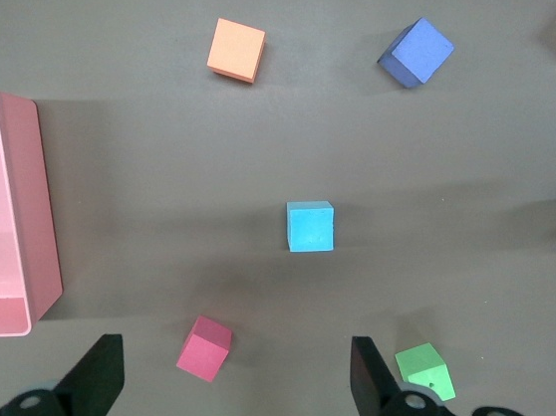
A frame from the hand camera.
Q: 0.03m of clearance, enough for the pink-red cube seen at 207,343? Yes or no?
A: no
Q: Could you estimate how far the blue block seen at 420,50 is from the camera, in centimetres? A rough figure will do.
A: approximately 48cm
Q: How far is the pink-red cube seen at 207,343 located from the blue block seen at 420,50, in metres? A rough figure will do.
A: approximately 0.49m
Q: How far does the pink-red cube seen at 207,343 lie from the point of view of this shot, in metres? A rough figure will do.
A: approximately 0.56m
